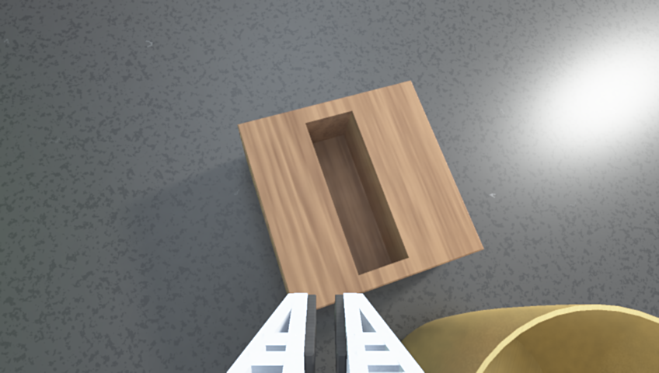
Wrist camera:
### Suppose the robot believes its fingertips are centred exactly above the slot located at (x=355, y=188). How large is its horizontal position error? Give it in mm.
49 mm

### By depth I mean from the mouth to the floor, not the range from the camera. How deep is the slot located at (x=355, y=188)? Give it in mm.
26 mm

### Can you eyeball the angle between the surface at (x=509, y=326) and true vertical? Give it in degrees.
1°

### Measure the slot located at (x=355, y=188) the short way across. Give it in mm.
21 mm

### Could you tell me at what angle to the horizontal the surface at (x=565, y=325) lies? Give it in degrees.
87°

